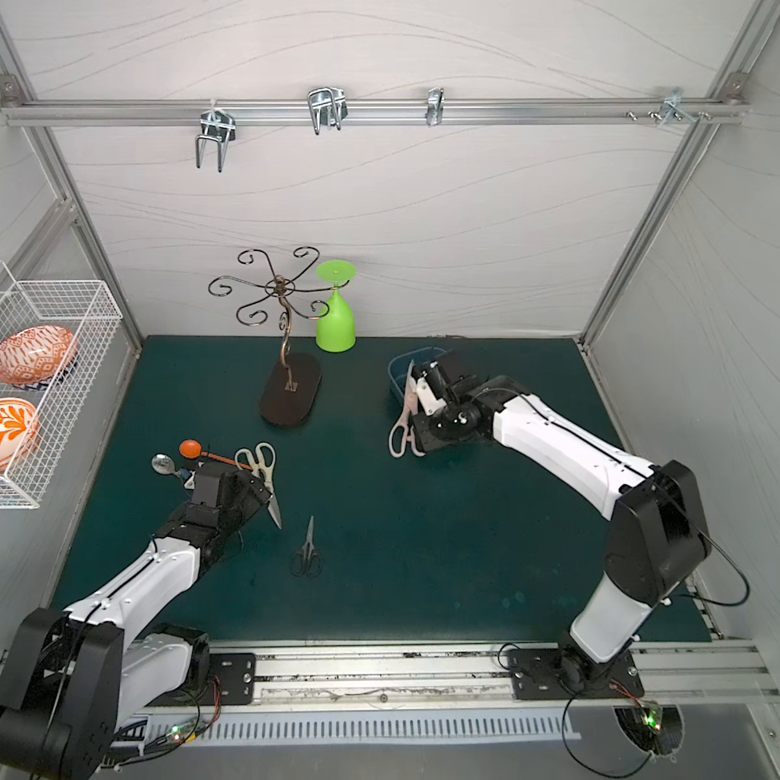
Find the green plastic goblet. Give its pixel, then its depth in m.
(336, 322), 0.945 m
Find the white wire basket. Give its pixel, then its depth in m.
(2, 392), 0.719 m
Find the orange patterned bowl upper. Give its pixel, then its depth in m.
(27, 357), 0.736 m
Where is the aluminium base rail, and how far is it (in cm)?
(290, 677), 76.5 cm
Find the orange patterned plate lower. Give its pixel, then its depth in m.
(4, 430), 0.653 m
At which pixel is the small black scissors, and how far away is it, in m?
(305, 559), 0.872 m
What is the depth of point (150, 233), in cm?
102.3
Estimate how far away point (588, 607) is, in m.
0.614
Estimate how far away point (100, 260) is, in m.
1.044
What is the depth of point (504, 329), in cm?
123.6
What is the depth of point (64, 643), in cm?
45.4
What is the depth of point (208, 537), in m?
0.647
